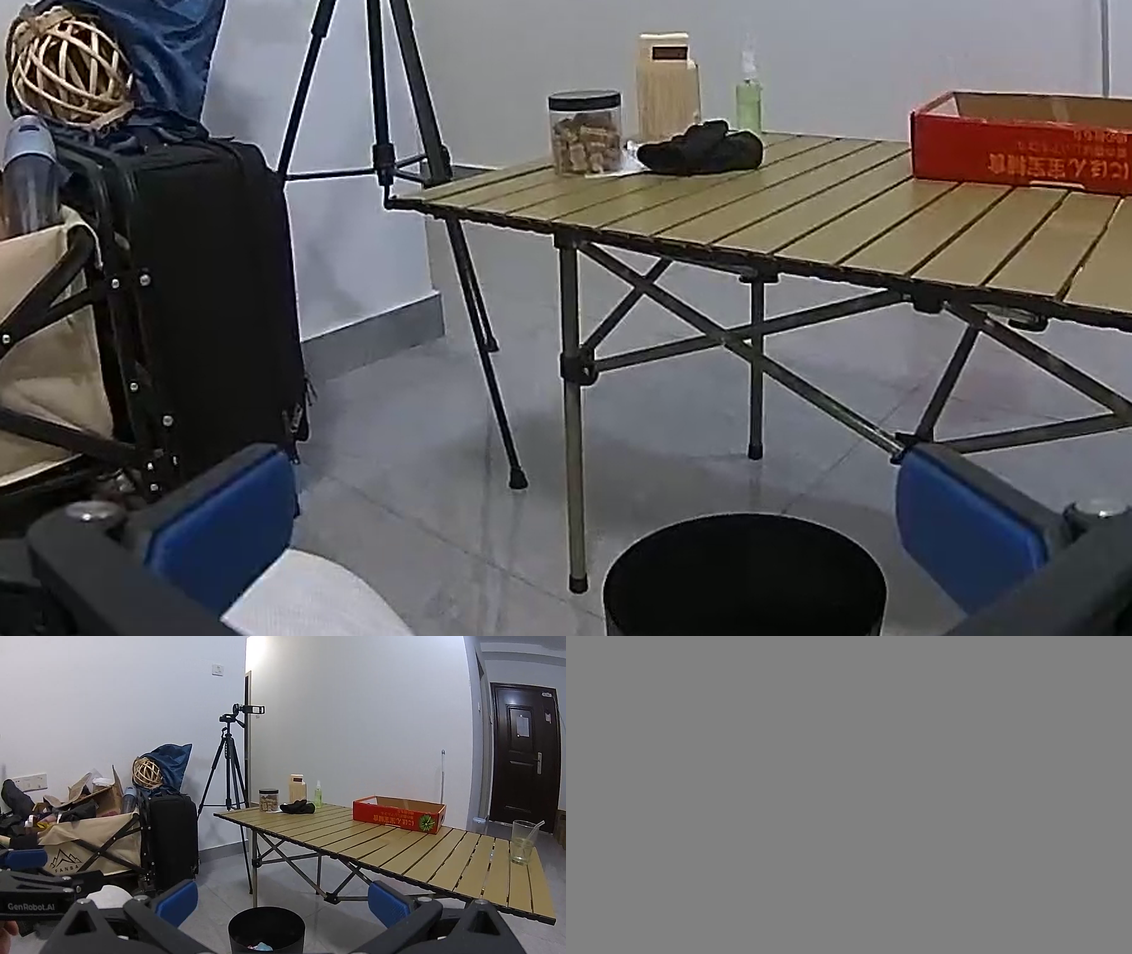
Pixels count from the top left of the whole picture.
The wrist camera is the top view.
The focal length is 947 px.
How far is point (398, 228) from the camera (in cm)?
192.6
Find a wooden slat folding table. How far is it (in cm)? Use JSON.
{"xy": [988, 234], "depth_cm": 76.5}
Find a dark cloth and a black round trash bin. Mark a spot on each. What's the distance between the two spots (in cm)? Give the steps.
Dark cloth: at (700, 147), depth ~ 107.2 cm
Black round trash bin: at (744, 606), depth ~ 78.3 cm
Difference in the image plane ~ 42.6 cm
Depth difference = 107.2 - 78.3 = 28.9 cm
Total distance = sqrt(difference in the image plane**2 + depth difference**2) = sqrt(42.6**2 + 28.9**2) = 51.5 cm
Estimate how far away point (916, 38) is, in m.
2.223
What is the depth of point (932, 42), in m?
2.201
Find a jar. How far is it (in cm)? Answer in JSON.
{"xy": [586, 134], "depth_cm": 110.5}
